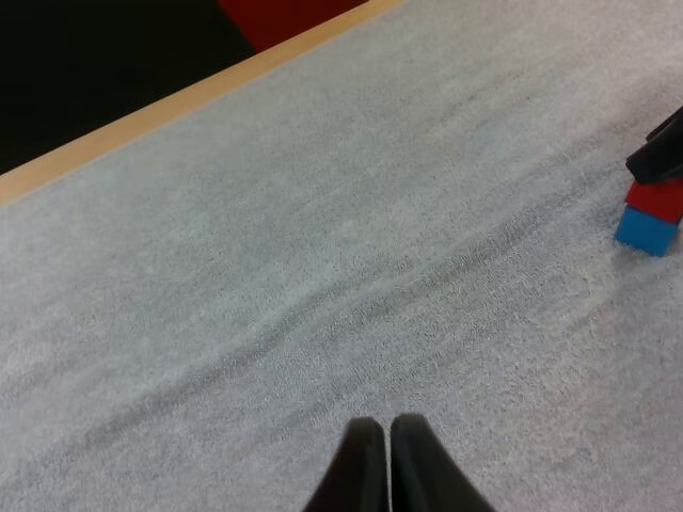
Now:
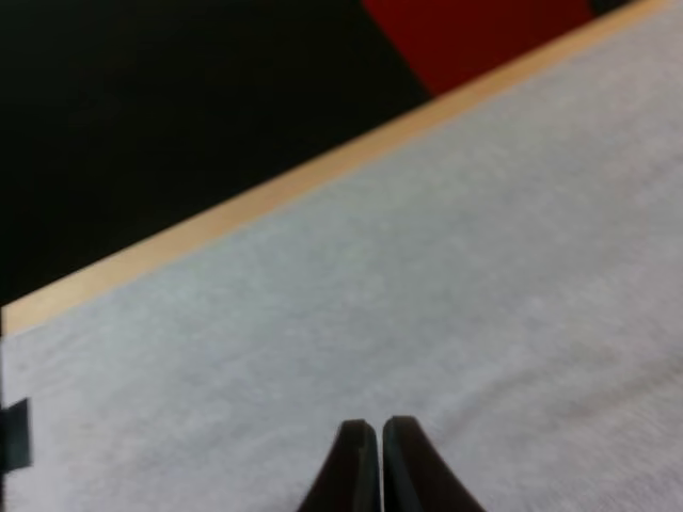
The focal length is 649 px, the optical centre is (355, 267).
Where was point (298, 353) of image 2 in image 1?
[124, 288]
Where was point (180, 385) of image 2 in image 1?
out of view
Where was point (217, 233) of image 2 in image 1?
[38, 183]
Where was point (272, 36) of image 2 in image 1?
out of view
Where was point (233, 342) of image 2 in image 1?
[57, 284]
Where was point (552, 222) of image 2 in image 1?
[362, 156]
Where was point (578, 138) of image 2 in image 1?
[386, 83]
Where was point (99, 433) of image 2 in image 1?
out of view
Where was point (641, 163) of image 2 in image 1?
[438, 103]
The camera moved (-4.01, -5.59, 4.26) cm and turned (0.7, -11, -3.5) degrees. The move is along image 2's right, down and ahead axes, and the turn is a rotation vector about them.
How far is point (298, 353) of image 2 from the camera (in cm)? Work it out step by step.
Match in image 1: (124, 288)
Lens distortion: small
With the camera's turn undone = (124, 288) rotated by (-0.7, 11, 3.5) degrees = (256, 285)
Parallax in y = 285 − 353 = -68 px
Pixels from centre = 285 − 267 = 18 px
Depth = (focal length × move down − pixels from centre × move ahead) / parallax = (649 × (-5.59) − 18 × 4.26) / (-68) = (-3627.91 − 76.68) / (-68) = -3704.59 / (-68) = 54.5 cm
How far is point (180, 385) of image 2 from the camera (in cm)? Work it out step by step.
Match in image 1: out of view, so can't triangulate
Estimated depth ≈ 55.2 cm
